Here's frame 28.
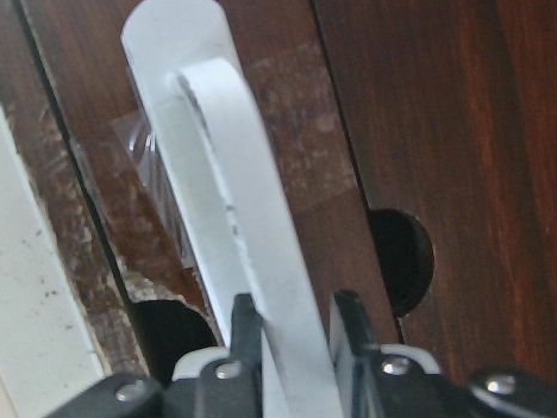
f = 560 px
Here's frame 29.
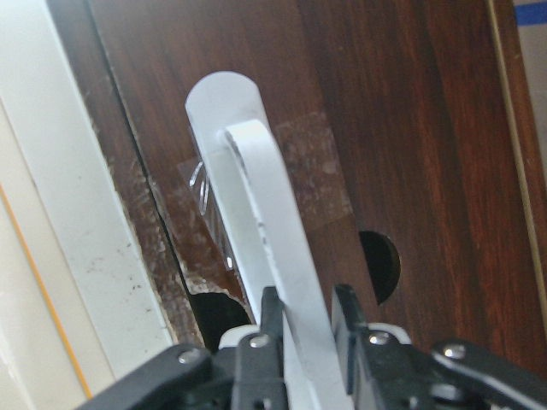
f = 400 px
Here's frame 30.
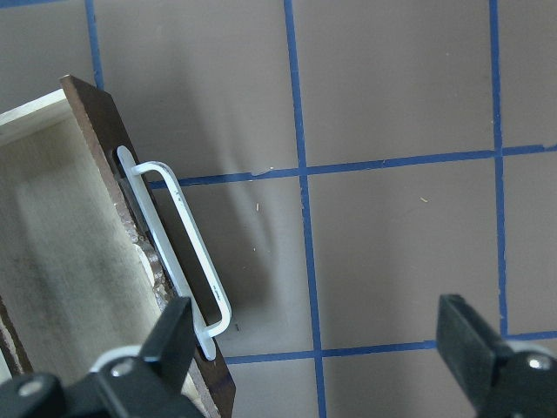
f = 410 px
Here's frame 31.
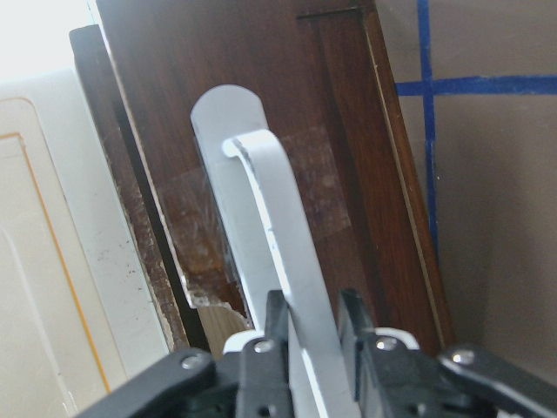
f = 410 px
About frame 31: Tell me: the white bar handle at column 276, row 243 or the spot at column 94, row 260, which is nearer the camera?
white bar handle at column 276, row 243

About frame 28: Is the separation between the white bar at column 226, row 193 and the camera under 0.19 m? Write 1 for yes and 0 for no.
1

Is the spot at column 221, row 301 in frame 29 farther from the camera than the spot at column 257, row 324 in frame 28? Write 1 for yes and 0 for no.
1

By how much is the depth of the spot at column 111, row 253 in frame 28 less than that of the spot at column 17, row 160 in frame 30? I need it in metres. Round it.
0.26

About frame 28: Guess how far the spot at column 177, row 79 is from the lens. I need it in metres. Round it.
0.15

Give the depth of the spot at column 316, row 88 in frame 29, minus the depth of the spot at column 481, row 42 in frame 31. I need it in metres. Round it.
-0.05

